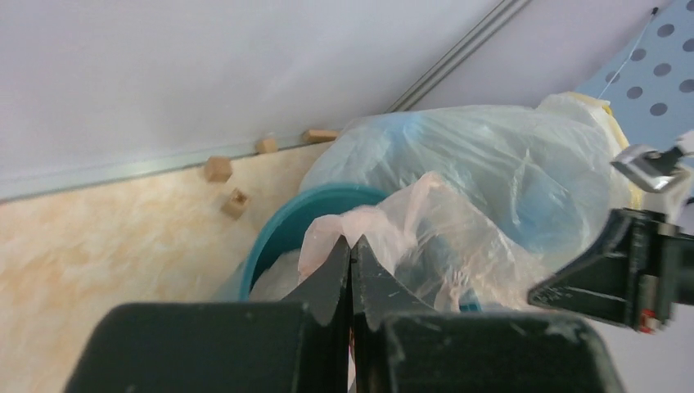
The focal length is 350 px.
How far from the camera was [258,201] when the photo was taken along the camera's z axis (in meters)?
0.581

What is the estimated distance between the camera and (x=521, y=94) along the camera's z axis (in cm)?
69.5

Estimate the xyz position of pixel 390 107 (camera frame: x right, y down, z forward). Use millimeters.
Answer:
(94, -220, 877)

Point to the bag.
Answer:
(426, 222)

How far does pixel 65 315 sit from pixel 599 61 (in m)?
0.844

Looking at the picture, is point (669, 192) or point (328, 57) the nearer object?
point (669, 192)

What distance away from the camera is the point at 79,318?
0.377 m

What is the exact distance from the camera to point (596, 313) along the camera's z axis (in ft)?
1.039

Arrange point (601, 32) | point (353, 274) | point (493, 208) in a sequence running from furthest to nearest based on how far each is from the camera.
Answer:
1. point (601, 32)
2. point (493, 208)
3. point (353, 274)

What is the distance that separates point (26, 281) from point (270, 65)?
0.372 meters

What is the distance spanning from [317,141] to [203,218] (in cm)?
30.9

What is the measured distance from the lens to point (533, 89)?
680 mm

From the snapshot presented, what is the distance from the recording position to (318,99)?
644 millimetres

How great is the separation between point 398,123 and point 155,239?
0.361 metres

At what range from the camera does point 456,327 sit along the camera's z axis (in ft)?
0.106

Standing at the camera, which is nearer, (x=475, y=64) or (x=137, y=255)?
(x=137, y=255)

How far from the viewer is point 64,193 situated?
42.2 cm

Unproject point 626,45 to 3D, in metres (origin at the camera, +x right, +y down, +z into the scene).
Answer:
(0.449, -0.248, 0.573)

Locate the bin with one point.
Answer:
(279, 237)
